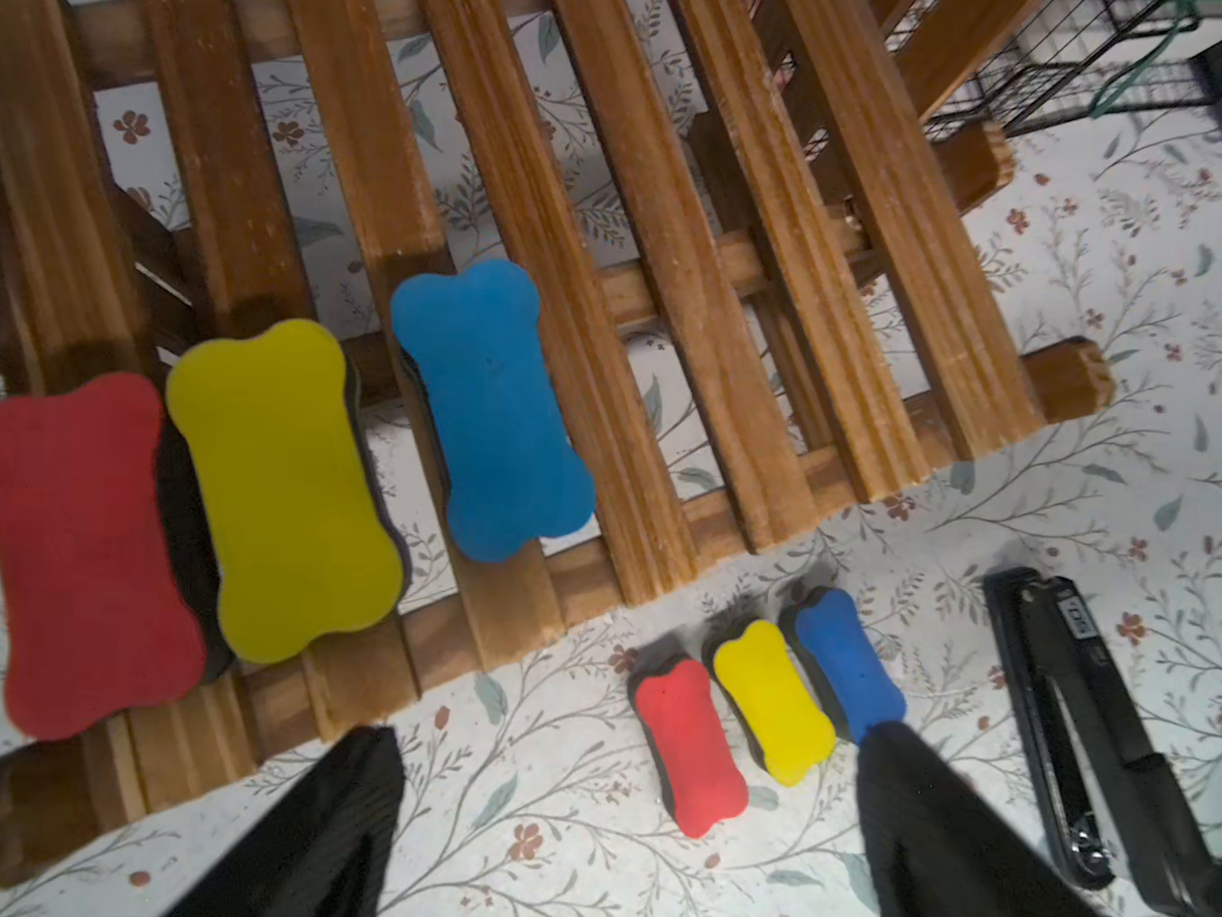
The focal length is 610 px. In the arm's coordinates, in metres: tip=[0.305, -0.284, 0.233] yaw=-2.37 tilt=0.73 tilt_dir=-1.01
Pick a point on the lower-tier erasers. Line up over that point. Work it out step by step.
Lower-tier erasers: at (280, 489)
Going straight down, the gripper lands at: (539, 632)
Gap right in the image ~ -0.070 m
Gap up in the image ~ 0.044 m
Image right, in the arm's axes = (cos(yaw), sin(yaw)) = (cos(-2.37), sin(-2.37)) = (-0.717, -0.697)
Image up, in the arm's axes = (-sin(yaw), cos(yaw)) = (0.697, -0.717)
Move = gap right * image right + gap up * image up = -0.070 * (-0.717, -0.697) + 0.044 * (0.697, -0.717) = (0.081, 0.017) m
Goal = tip + move = (0.305, -0.284) + (0.081, 0.017) = (0.386, -0.267) m
Distance to move = sqrt(0.081**2 + 0.017**2) = 0.083 m
Already lined up (within 0.02 m)? 0.083 >= 0.02, so no
